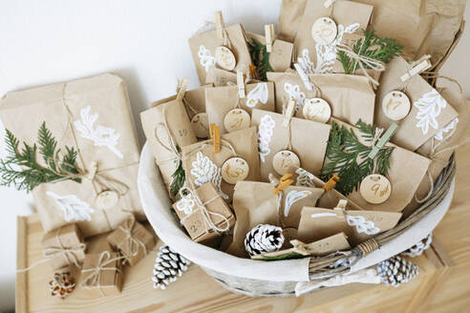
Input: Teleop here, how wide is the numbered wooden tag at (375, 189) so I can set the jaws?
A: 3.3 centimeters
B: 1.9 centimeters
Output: A
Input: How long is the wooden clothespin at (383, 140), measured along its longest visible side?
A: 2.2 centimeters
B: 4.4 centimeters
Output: B
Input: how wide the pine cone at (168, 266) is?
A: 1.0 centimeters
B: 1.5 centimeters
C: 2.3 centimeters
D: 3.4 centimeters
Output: D
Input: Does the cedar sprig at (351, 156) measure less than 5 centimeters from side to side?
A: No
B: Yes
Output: A
